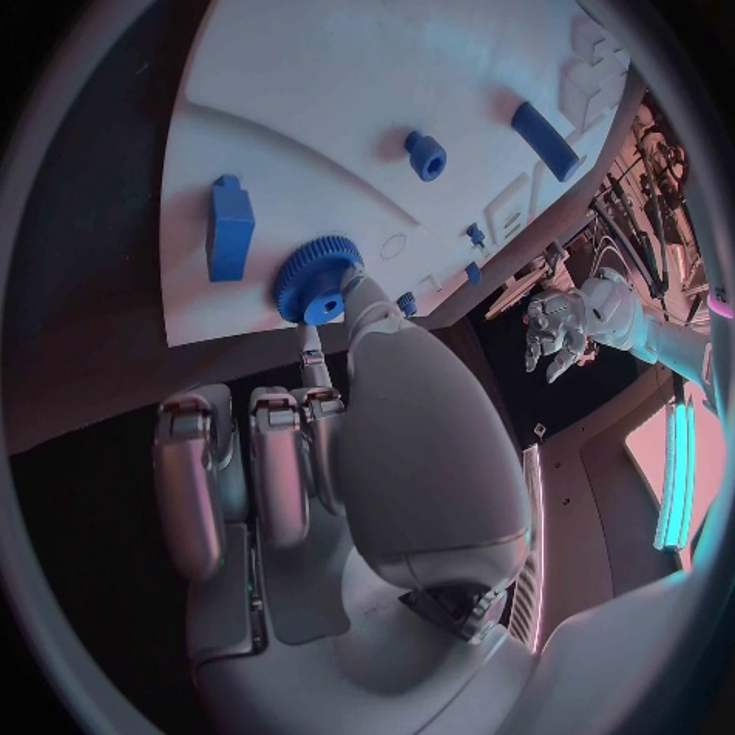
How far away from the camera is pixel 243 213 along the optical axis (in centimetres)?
4.8

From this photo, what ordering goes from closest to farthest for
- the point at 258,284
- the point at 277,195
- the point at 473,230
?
the point at 277,195
the point at 258,284
the point at 473,230

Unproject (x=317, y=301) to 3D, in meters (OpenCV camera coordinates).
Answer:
(-0.029, -0.031, 0.117)

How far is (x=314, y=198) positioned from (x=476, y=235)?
16.6 cm

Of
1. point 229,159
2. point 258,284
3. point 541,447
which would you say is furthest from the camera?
point 541,447

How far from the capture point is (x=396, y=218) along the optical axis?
0.395ft

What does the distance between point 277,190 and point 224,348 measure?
0.115m

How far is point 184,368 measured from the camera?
0.125 m

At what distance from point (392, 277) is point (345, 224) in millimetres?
90

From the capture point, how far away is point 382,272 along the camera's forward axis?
0.554 ft

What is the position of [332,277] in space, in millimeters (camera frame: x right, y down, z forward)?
(-20, -42, 114)

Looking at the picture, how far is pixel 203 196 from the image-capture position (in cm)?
5.1

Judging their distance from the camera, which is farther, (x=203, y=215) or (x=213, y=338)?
(x=213, y=338)

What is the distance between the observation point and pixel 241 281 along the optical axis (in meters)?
0.097

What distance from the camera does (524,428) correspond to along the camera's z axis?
248.1 centimetres

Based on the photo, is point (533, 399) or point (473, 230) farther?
point (533, 399)

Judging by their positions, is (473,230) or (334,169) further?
(473,230)

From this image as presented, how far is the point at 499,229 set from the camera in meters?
0.191

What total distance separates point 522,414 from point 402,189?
332.3cm

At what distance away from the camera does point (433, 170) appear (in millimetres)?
66

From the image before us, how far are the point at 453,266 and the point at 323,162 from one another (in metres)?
0.219

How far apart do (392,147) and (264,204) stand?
5.5 centimetres

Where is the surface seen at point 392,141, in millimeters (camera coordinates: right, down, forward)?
(10, -70, 62)
